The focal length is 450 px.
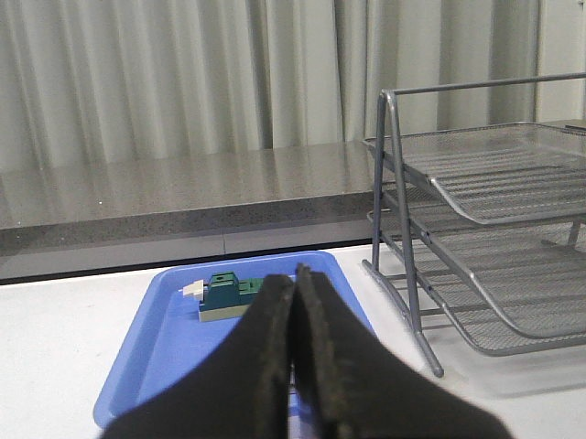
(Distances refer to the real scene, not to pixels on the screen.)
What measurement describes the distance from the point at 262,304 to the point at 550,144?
664 millimetres

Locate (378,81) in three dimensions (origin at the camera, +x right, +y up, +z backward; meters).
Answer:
(0.225, 0.316, -1.197)

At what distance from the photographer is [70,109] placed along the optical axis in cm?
118.5

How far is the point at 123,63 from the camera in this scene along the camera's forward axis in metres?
1.178

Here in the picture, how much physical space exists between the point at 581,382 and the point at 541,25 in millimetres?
1077

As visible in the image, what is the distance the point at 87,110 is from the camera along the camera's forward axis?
119.0 cm

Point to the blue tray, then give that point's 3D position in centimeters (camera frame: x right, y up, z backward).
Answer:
[156,347], at (-15.3, -16.3, -50.6)

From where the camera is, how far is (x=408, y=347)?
1.574ft

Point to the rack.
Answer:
(475,198)

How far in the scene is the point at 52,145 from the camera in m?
1.170

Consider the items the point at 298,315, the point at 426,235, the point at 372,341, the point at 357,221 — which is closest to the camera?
the point at 372,341

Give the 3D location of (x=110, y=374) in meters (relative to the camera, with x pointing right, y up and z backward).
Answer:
(-0.170, -0.161, -0.423)

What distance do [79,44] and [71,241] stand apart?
0.656 meters

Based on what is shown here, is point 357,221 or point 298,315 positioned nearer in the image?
point 298,315

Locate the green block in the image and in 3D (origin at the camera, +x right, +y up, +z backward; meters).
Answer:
(230, 295), at (-0.076, -0.115, -0.546)

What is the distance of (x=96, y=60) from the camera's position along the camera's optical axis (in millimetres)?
1139

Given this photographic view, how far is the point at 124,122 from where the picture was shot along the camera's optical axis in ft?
3.984

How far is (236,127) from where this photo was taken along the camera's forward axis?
1237 mm

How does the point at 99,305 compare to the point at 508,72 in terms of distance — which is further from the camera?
the point at 508,72

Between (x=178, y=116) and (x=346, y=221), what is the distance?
2.209 ft
